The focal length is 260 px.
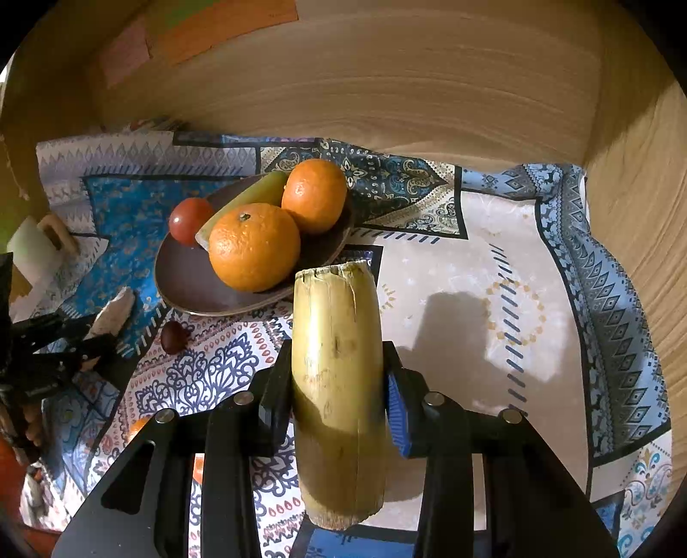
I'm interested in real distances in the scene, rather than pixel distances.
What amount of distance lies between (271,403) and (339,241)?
0.143m

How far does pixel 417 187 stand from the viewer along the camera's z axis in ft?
0.872

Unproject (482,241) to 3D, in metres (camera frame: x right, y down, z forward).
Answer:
(0.132, -0.039, 0.212)

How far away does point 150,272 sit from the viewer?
239 mm

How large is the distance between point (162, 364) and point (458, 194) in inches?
12.69

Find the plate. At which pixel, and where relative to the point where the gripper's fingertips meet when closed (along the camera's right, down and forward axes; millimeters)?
(189,283), offset (-129, -37, 79)

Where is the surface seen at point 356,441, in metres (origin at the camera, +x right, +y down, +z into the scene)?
(0.007, 0.054, 0.080)

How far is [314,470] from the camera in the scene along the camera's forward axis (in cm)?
7.9

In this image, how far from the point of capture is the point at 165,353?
17.7 centimetres

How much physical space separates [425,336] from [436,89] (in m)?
0.234

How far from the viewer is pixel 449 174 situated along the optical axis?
227mm

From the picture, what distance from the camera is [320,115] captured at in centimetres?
25.9

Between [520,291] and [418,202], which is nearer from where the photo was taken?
[520,291]

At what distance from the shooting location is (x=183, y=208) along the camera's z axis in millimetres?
212

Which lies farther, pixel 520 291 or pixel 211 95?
pixel 211 95

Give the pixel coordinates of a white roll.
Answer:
[32,253]

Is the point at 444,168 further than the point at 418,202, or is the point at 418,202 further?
the point at 418,202

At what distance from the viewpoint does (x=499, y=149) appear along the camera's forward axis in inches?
8.69

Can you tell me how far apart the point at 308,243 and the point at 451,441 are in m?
0.185
